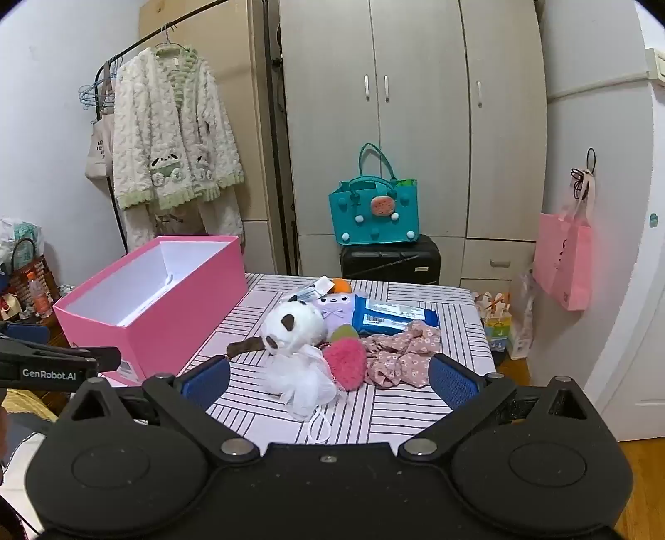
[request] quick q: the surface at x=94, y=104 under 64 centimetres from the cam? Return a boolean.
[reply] False
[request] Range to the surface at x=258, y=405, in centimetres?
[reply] 33.1 centimetres
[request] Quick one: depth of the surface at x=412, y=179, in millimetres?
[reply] 1095 millimetres
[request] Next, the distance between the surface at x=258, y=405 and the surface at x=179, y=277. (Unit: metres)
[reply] 0.386 metres
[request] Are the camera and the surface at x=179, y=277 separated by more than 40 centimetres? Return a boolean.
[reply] True
